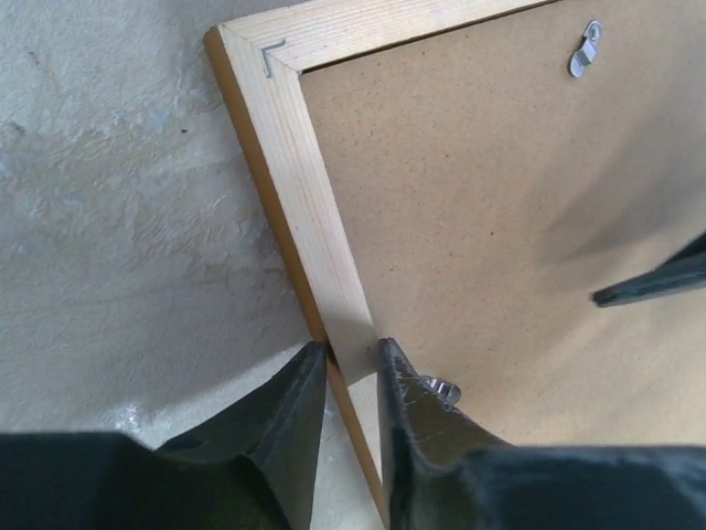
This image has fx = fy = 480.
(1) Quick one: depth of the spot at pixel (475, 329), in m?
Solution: The camera is 0.185 metres from the spot at pixel (475, 329).
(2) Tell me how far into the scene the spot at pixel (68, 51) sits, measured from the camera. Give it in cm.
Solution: Somewhere near 11.4 centimetres.
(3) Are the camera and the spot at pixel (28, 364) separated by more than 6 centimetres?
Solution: yes
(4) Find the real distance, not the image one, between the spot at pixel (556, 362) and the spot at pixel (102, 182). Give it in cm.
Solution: Roughly 19.1 centimetres in a straight line.
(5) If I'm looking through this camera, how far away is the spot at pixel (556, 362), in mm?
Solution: Roughly 211 millimetres.
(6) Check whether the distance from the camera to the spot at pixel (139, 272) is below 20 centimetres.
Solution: yes
